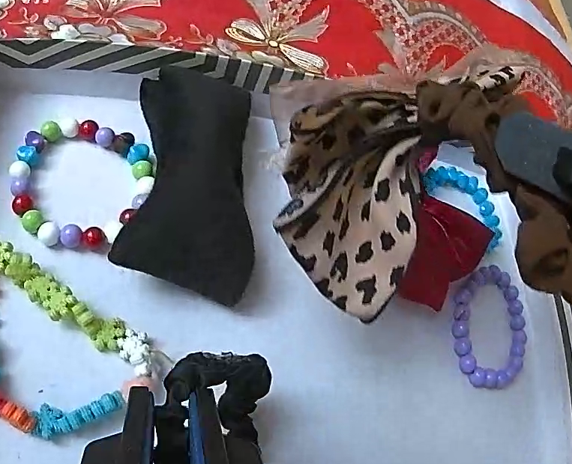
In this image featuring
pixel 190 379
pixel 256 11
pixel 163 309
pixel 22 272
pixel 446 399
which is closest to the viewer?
pixel 190 379

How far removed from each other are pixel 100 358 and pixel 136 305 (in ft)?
0.084

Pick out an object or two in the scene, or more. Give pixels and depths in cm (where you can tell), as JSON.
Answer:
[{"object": "red bow", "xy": [444, 254], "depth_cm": 22.1}, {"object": "flower-bead bracelet", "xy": [39, 350]}, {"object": "purple bracelet", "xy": [492, 330]}, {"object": "black pouch", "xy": [193, 196], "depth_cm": 16.8}, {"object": "black scrunchie", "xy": [235, 378]}, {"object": "white tray", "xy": [362, 426], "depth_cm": 18.7}]

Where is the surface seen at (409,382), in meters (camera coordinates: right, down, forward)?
(0.061, 0.068, 0.206)

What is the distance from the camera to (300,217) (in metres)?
0.143

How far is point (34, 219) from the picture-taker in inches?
6.49

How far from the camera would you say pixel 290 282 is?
0.205 metres

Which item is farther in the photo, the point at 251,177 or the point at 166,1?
the point at 166,1

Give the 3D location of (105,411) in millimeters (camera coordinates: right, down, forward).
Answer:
(-61, 62, 142)

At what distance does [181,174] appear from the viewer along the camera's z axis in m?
0.168

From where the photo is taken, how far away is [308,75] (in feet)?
0.741

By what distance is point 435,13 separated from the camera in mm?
346

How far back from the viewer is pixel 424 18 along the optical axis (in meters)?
0.340

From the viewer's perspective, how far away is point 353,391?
19.3 centimetres

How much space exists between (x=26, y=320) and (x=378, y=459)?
0.159 metres

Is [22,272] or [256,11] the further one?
[256,11]

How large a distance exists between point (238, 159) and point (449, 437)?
0.164 meters

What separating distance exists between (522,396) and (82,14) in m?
0.346
